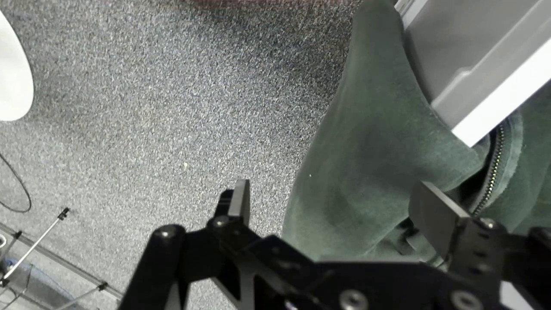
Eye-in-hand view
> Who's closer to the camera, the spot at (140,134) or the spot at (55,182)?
the spot at (140,134)
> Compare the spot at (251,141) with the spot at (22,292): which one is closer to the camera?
the spot at (251,141)
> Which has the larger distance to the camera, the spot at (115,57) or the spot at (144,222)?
the spot at (144,222)
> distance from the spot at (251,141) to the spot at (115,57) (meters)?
about 0.59 m
